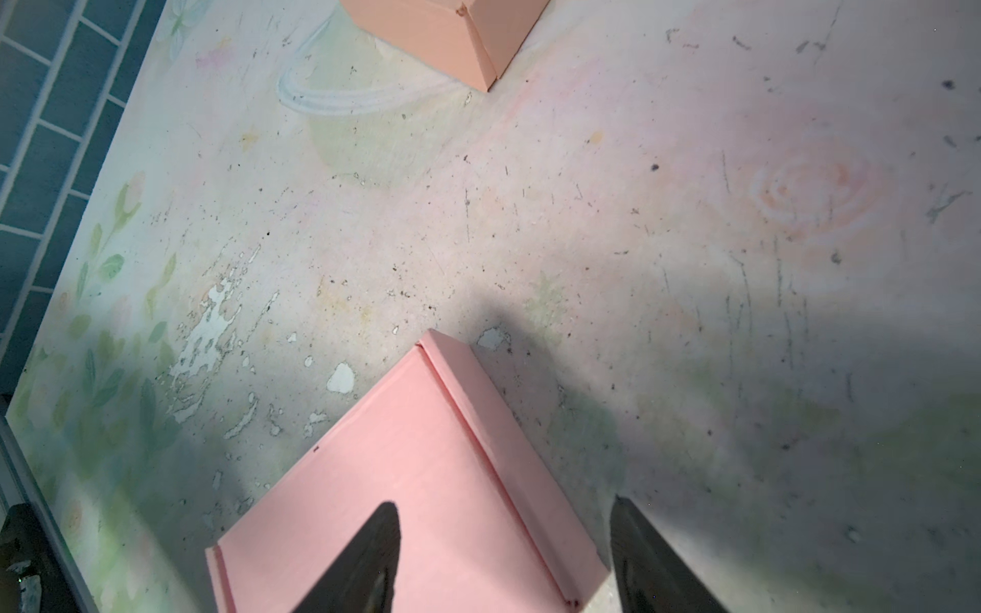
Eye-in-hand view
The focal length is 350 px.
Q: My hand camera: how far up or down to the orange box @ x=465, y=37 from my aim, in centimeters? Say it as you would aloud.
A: thirteen centimetres up
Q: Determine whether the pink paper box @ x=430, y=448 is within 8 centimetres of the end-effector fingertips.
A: yes
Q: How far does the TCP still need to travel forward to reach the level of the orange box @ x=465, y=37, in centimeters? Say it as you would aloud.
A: fifteen centimetres
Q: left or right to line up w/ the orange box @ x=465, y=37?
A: left
